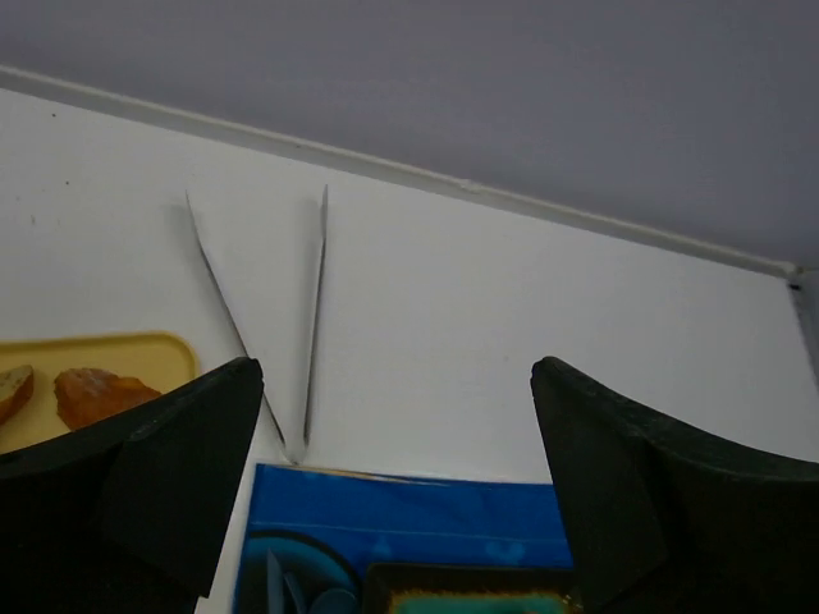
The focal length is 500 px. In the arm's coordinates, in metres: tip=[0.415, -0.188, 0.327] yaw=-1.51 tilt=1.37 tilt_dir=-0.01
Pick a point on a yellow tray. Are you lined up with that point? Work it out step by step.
Yellow tray: pixel (160, 358)
Where the gripper would land if lowered straight down: (289, 493)
Error right in the image ~ -0.119 m
Error up in the image ~ 0.105 m
Image right, in the arm's axes = (cos(yaw), sin(yaw)) = (cos(-1.51), sin(-1.51)) = (0.061, -0.998)
Image up, in the arm's axes = (-sin(yaw), cos(yaw)) = (0.998, 0.061)
Move = error right * image right + error up * image up = -0.119 * (0.061, -0.998) + 0.105 * (0.998, 0.061) = (0.098, 0.125) m
New position = tip + move = (0.415, -0.188) + (0.098, 0.125) = (0.513, -0.063) m
Length of the move = sqrt(0.098**2 + 0.125**2) = 0.159 m
Lined up (within 0.02 m)? 0.159 >= 0.02, so no
